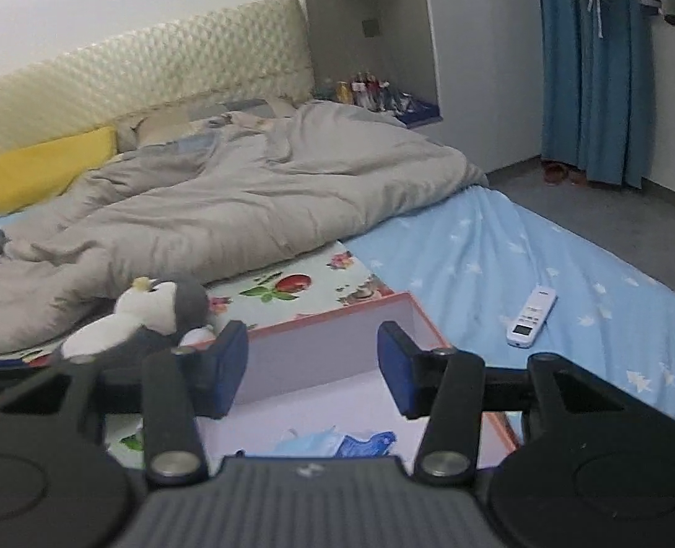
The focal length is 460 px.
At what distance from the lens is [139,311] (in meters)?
0.654

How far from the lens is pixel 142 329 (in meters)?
0.637

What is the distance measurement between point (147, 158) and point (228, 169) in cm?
23.2

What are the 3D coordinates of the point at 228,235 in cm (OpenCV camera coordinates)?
(-20.6, -7.1, 85.5)

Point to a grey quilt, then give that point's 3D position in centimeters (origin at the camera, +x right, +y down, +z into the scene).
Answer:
(243, 198), at (-19.6, -15.7, 93.9)

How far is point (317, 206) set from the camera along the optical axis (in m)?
0.947

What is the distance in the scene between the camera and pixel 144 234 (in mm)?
858

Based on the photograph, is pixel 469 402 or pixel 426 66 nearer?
pixel 469 402

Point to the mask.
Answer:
[310, 443]

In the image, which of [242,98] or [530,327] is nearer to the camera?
[530,327]

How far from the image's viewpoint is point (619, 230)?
5.804ft

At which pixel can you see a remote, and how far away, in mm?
(530,316), 647 mm

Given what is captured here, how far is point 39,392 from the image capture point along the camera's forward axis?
0.072 m

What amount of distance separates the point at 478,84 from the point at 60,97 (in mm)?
1923

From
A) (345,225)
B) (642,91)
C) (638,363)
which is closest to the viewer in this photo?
(638,363)

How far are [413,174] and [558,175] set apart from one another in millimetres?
1640

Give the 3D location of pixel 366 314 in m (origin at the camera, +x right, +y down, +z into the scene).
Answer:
(0.037, 0.051, 0.574)

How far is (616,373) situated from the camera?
520 mm

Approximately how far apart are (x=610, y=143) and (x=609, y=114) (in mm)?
144

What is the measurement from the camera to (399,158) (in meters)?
1.119
